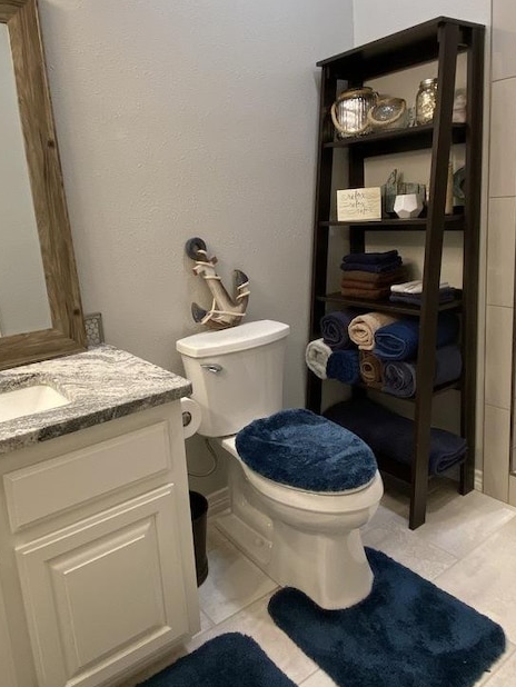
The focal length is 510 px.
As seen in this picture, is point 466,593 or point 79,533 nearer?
point 79,533

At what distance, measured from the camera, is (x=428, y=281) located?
178 centimetres

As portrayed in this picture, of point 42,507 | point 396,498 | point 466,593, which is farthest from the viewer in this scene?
point 396,498

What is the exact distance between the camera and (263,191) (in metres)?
2.01

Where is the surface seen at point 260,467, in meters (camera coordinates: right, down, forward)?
(0.01, 0.37, 1.59)

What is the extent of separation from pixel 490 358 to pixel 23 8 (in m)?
1.96

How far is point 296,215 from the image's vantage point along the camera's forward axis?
2.14 m

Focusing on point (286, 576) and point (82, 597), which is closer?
point (82, 597)

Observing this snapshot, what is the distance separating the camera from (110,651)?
1324 mm

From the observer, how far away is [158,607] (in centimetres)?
138

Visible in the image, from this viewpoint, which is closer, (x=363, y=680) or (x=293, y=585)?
(x=363, y=680)

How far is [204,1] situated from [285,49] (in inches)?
15.3

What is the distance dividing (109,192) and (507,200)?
4.56 ft

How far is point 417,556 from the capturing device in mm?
1862

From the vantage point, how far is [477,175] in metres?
1.86

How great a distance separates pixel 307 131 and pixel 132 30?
0.82 metres

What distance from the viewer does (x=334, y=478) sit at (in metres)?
1.50

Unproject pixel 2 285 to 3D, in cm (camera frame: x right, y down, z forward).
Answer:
(-77, -18, 150)

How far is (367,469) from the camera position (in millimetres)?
1538

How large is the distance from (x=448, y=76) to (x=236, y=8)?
2.65ft

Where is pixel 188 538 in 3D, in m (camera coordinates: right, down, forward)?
(-0.19, 0.52, 1.41)

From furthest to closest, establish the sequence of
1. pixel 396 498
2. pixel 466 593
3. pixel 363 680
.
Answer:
pixel 396 498 → pixel 466 593 → pixel 363 680

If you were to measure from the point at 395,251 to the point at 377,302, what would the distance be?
248 mm
